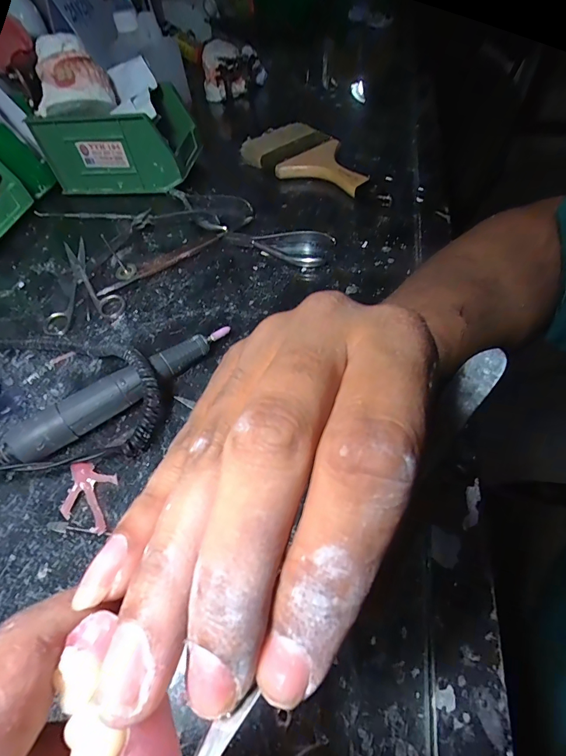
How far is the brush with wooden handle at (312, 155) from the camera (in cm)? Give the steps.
Edges: (240, 147), (369, 179)
Real size across the line of sight ~ 16.6 cm
Apparent size = sqrt((369 - 240)**2 + (179 - 147)**2) = 133 px
Focal length ~ 380 px
Distance = focal length * real size / apparent size = 380 * 16.6 / 133 = 47.4 cm
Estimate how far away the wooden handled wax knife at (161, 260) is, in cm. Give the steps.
Edges: (98, 293), (226, 234)
Real size across the line of sight ~ 14.1 cm
Apparent size = sqrt((226 - 98)**2 + (293 - 234)**2) = 141 px
Distance = focal length * real size / apparent size = 380 * 14.1 / 141 = 38.0 cm
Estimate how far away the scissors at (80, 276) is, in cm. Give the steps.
Edges: (65, 242), (64, 334)
Real size across the line of sight ~ 9.1 cm
Apparent size = sqrt((65 - 64)**2 + (334 - 242)**2) = 92 px
Distance = focal length * real size / apparent size = 380 * 9.1 / 92 = 37.6 cm
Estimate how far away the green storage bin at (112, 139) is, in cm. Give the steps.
Edges: (49, 166), (196, 129)
Real size across the line of sight ~ 19.2 cm
Apparent size = sqrt((196 - 49)**2 + (166 - 129)**2) = 152 px
Distance = focal length * real size / apparent size = 380 * 19.2 / 152 = 48.0 cm
